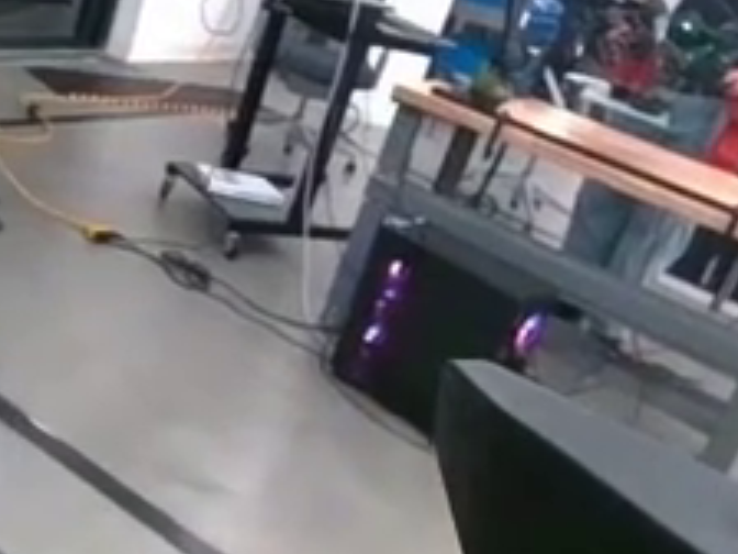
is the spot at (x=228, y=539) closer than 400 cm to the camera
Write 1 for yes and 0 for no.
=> 1
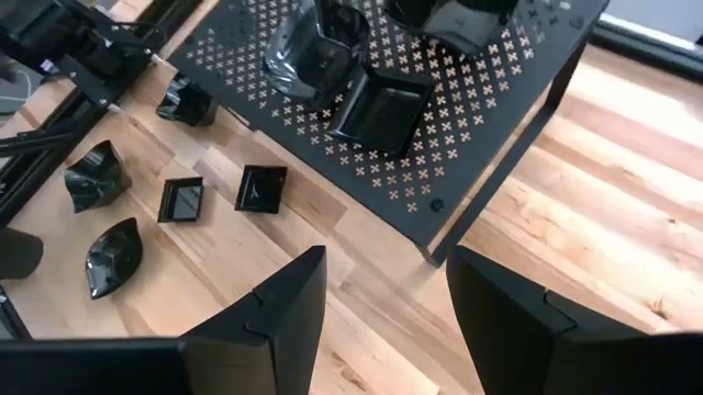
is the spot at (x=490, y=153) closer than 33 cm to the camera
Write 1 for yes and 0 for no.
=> 1
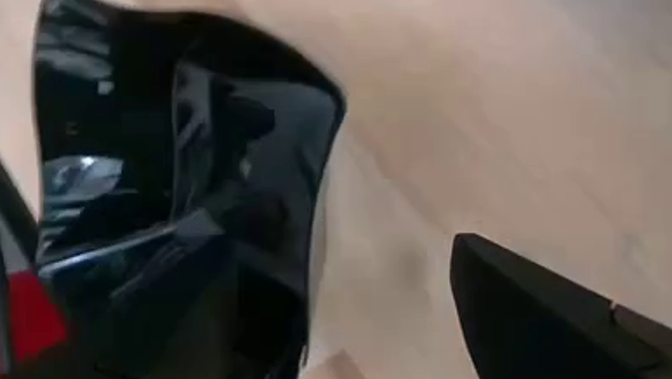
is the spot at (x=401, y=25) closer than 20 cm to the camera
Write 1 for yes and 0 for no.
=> 1
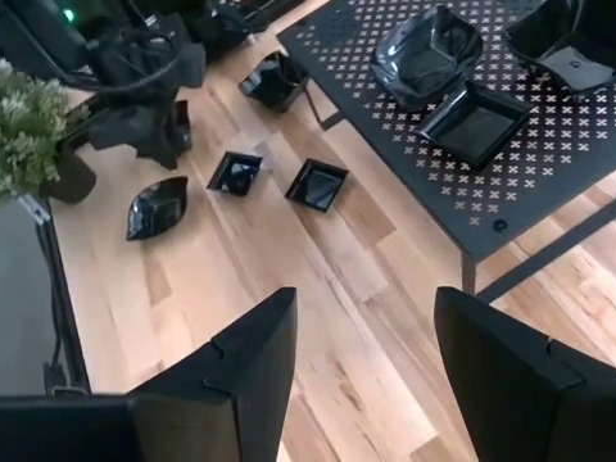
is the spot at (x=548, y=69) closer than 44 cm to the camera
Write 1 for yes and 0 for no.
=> 1
